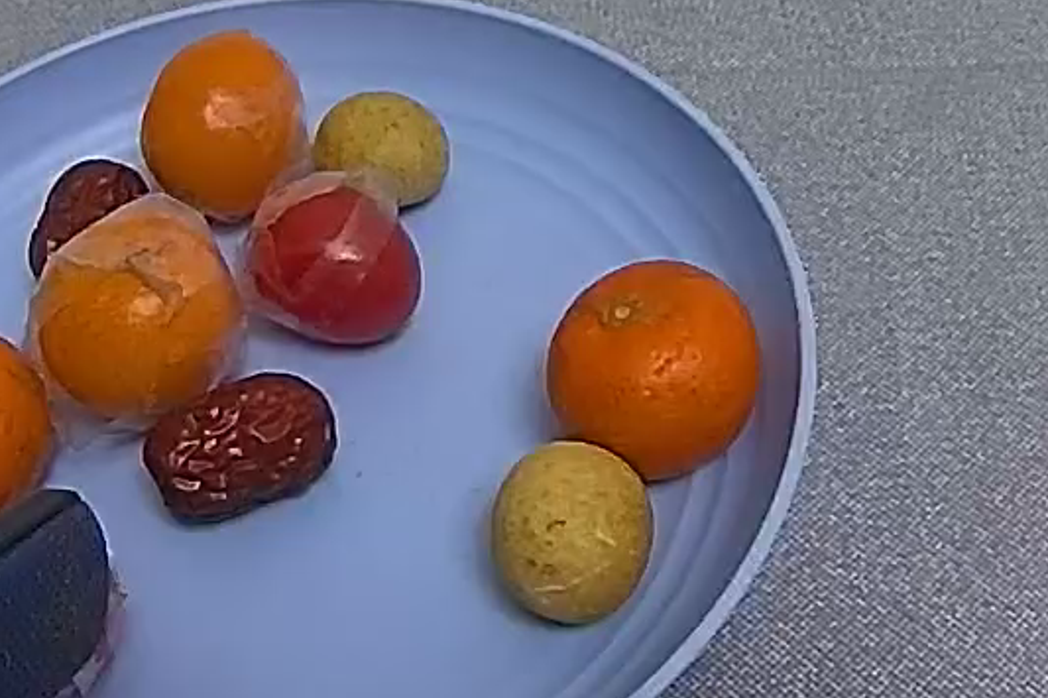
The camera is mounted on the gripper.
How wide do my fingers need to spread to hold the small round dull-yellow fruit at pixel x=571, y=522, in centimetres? 2.5 cm
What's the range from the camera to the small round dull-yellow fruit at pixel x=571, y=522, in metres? 0.221 m
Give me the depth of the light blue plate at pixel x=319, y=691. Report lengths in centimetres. 22.4 cm
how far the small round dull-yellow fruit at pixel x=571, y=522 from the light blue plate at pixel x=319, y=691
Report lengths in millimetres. 50 mm
